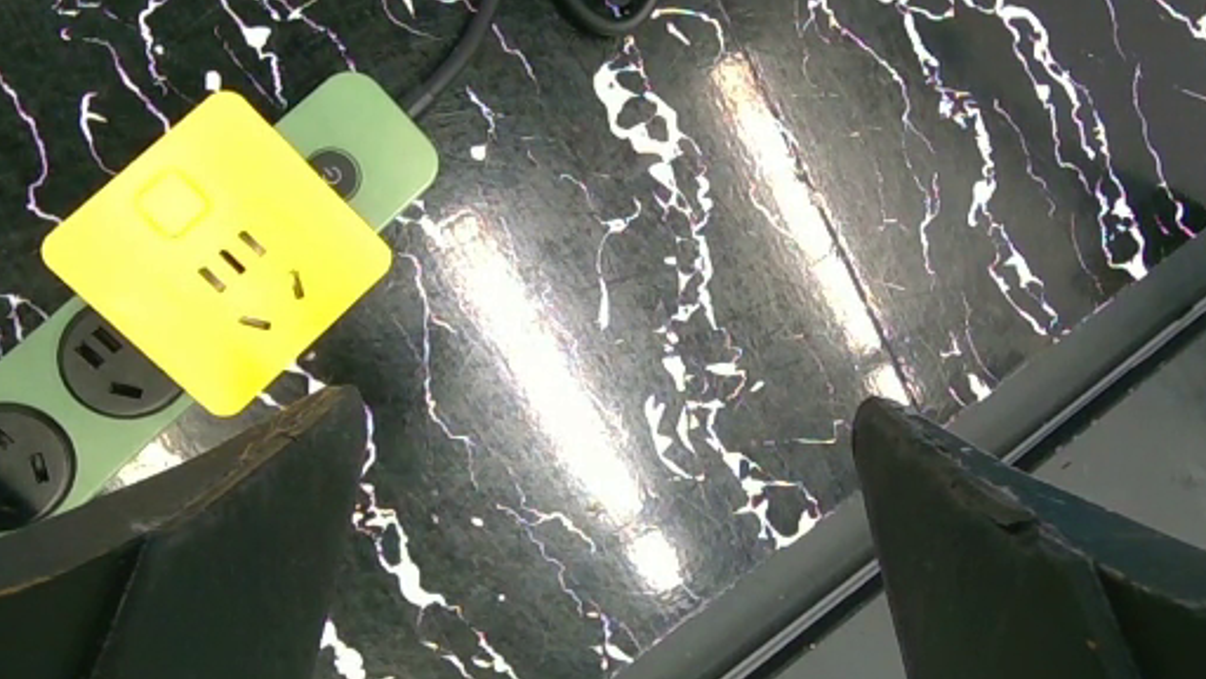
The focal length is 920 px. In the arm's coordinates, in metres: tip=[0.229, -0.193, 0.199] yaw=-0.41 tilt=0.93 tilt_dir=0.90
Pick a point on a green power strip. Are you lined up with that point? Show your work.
Green power strip: pixel (345, 128)
Spot straight below the gripper: (441, 360)
Offset right in the image ≈ -0.037 m
Offset up in the image ≈ 0.075 m
Image right, in the arm's axes = (cos(yaw), sin(yaw)) = (cos(-0.41), sin(-0.41)) = (0.917, -0.399)
Image up, in the arm's axes = (-sin(yaw), cos(yaw)) = (0.399, 0.917)
Move = offset right × image right + offset up × image up = -0.037 × (0.917, -0.399) + 0.075 × (0.399, 0.917) = (-0.004, 0.084) m
Target = tip + move = (0.229, -0.193) + (-0.004, 0.084) = (0.225, -0.109) m
Distance to move = √((-0.004)² + 0.084²) = 0.084 m
Lined up (within 0.02 m)? 0.084 ≥ 0.02, so no
